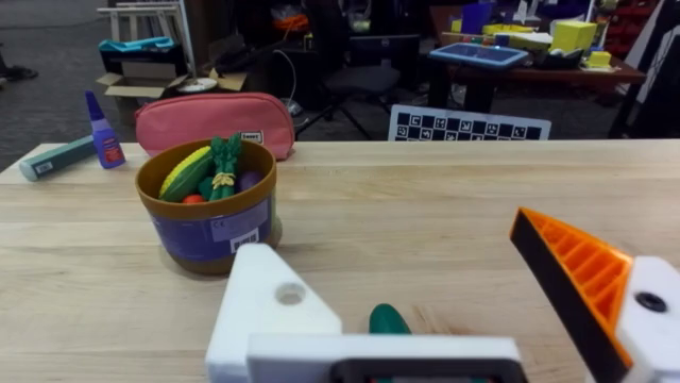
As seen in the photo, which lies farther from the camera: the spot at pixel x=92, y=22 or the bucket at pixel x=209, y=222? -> The spot at pixel x=92, y=22.
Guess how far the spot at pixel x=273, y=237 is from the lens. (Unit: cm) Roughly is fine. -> Approx. 44 cm.
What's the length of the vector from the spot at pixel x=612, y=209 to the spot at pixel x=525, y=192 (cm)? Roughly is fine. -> Approx. 11 cm.
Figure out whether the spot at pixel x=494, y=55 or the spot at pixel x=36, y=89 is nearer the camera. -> The spot at pixel x=494, y=55.
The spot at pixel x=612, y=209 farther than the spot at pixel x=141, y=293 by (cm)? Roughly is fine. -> Approx. 12 cm.
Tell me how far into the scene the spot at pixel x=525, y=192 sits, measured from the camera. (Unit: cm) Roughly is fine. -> Approx. 54 cm.
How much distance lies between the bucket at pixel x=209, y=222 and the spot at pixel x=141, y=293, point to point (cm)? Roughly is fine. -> Approx. 11 cm.
